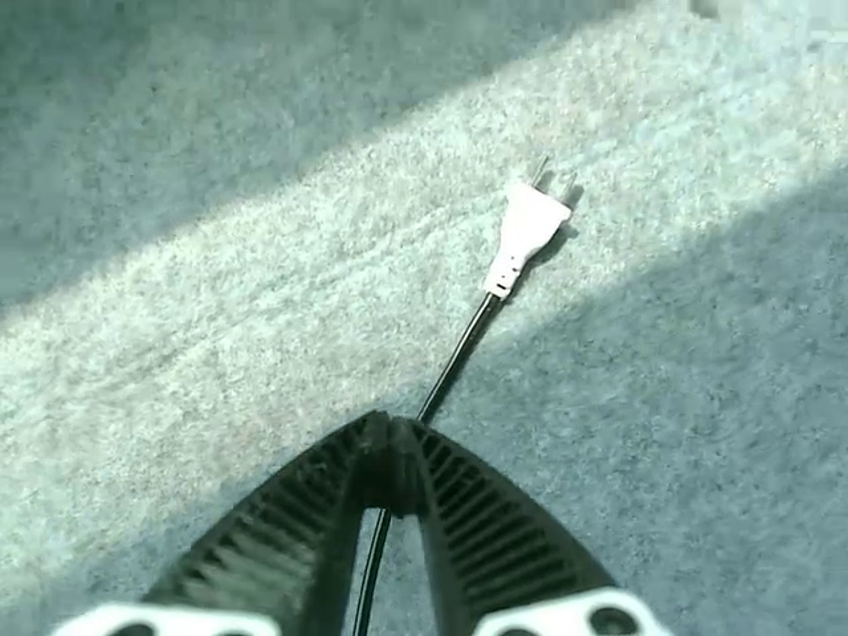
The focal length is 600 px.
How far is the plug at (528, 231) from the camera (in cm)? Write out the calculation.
True span ≈ 2.0 cm
Endpoints: (505, 212), (545, 245)
Span in the image = √((545 − 505)² + (245 − 212)²) = 52 px
Distance from the camera = focal length × true span ÷ span in the image = 600 × 2.0 ÷ 52 = 23.1 cm
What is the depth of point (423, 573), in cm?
20.8
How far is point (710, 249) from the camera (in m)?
0.231
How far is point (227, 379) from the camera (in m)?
0.210
